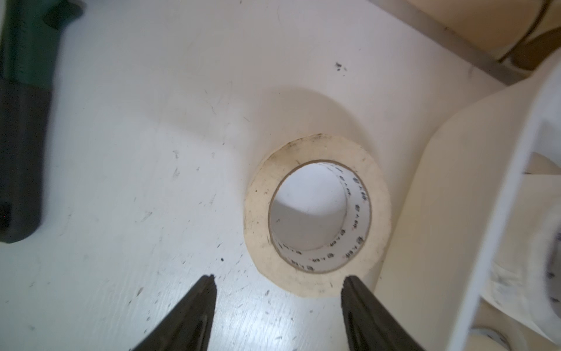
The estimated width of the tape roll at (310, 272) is 11.3 cm.
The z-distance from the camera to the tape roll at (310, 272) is 14.9 cm.
